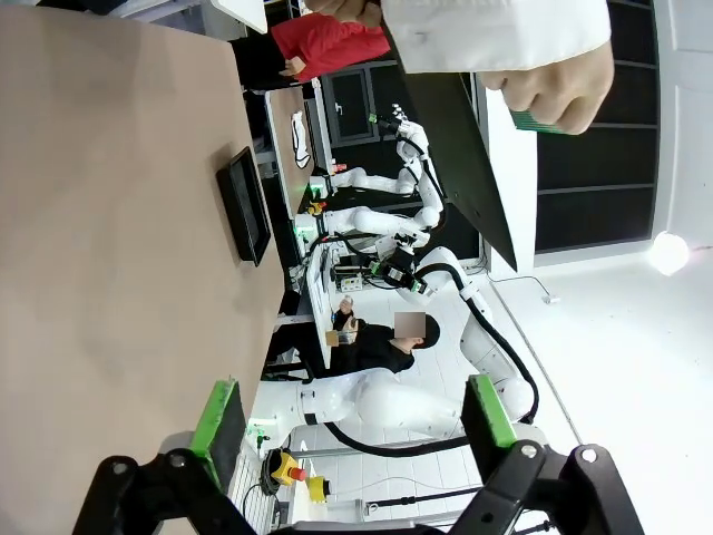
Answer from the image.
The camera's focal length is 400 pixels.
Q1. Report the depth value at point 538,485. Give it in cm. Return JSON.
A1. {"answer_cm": 9}

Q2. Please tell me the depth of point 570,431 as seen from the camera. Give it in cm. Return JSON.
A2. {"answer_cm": 287}

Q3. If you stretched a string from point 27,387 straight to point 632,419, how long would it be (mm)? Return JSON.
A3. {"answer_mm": 3837}

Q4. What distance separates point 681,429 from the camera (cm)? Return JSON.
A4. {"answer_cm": 247}

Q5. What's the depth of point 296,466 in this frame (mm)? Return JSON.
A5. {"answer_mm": 1058}

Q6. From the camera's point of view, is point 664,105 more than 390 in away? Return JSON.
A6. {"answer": false}

